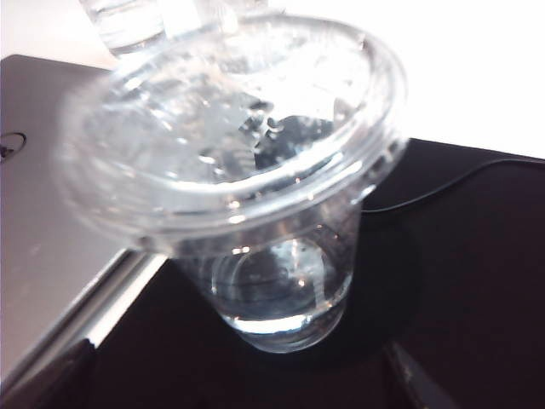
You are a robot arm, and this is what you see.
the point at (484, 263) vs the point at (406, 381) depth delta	8.5 centimeters
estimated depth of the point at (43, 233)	21.2 centimeters
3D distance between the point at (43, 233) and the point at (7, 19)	54.3 centimeters
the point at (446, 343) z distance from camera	15.4 centimeters
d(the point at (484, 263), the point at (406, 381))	10.7 centimeters
